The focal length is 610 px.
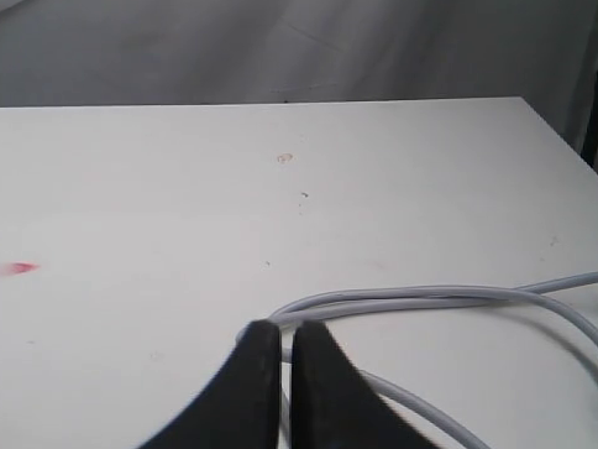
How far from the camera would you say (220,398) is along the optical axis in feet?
0.277

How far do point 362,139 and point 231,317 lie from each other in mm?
287

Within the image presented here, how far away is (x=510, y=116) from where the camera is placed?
66.1cm

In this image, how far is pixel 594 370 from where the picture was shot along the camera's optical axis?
1.186 ft

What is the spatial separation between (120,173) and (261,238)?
6.34 inches

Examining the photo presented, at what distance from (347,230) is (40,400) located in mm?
246

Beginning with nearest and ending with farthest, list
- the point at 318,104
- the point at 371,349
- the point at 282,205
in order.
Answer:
the point at 371,349 → the point at 282,205 → the point at 318,104

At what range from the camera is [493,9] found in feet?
3.053

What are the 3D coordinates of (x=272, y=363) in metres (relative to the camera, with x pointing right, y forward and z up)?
(-0.004, 0.098, -0.022)

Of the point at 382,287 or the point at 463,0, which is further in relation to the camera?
the point at 463,0

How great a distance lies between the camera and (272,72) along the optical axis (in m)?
0.960

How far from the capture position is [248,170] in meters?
0.550

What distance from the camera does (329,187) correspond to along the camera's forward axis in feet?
1.724

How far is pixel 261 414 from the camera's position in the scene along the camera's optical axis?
80mm

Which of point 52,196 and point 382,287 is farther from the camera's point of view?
point 52,196

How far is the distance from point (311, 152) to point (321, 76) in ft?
1.392

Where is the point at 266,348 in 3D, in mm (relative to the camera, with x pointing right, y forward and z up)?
(-6, 103, -21)

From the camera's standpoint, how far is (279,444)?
0.312 m

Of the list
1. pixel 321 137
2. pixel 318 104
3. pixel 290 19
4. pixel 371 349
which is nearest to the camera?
pixel 371 349

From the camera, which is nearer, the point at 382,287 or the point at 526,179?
the point at 382,287

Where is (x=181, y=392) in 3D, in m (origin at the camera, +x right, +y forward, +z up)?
(-0.065, 0.332, -0.092)

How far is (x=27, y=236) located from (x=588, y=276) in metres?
0.396

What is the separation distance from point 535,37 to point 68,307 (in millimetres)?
837
